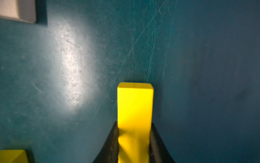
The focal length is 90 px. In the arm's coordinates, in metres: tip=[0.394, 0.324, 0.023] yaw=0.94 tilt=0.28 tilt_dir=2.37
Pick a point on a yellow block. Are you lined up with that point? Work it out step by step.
Yellow block: pixel (135, 101)
Going straight down, the gripper lands at: (130, 130)
Gap right in the picture ≈ 0.003 m
Gap up in the picture ≈ 0.036 m
Picture right, in the arm's axes = (cos(yaw), sin(yaw)) = (cos(0.94), sin(0.94)) = (0.590, 0.808)
Picture up, in the arm's axes = (-sin(yaw), cos(yaw)) = (-0.808, 0.590)
Move = gap right · picture right + gap up · picture up = 0.003 · (0.590, 0.808) + 0.036 · (-0.808, 0.590) = (-0.027, 0.024) m
Goal = tip + move = (0.394, 0.324) + (-0.027, 0.024) = (0.367, 0.348) m
Length of the move = √((-0.027)² + 0.024²) = 0.036 m
Lined up (within 0.02 m)? 0.036 ≥ 0.02, so no
